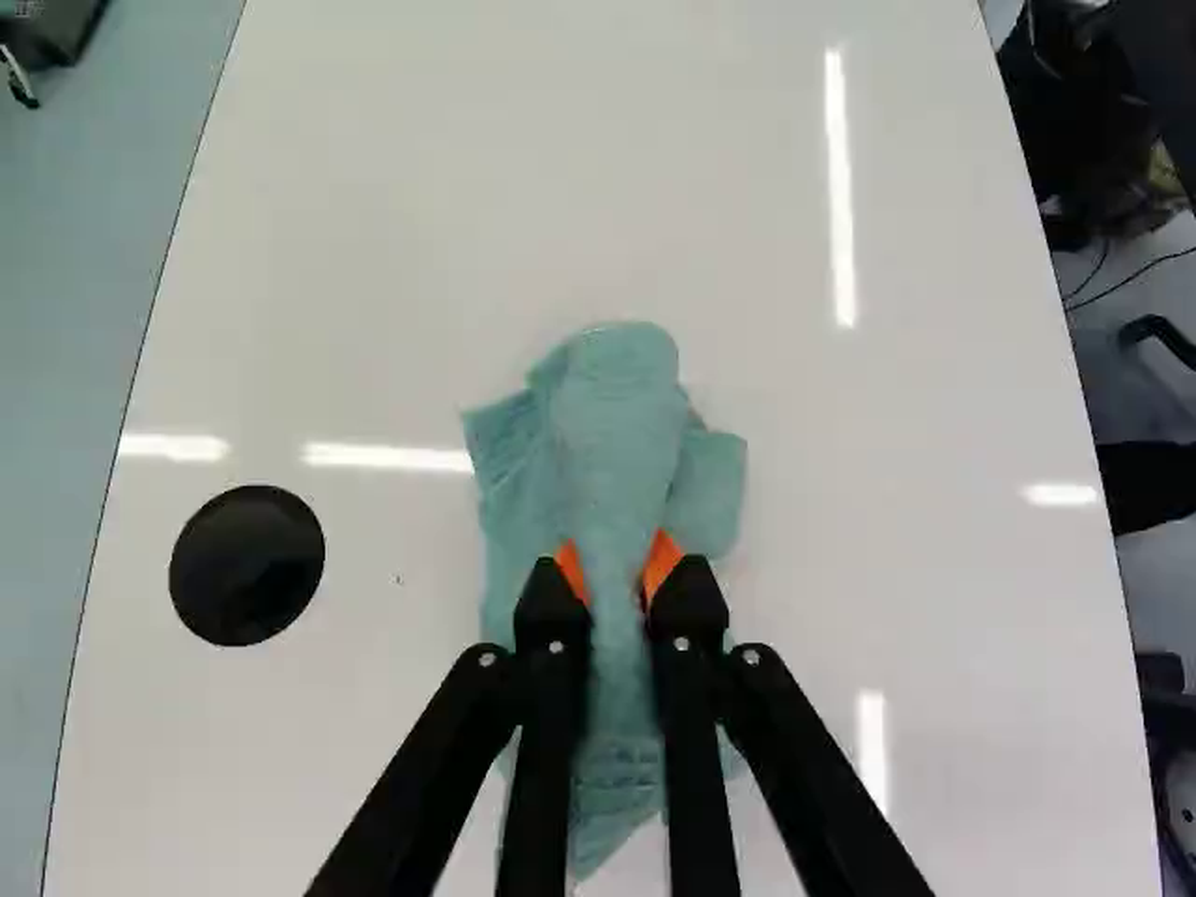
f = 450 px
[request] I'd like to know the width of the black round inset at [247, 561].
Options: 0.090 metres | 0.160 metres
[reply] 0.090 metres
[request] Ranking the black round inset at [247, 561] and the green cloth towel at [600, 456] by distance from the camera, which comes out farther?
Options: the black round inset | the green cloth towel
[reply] the black round inset
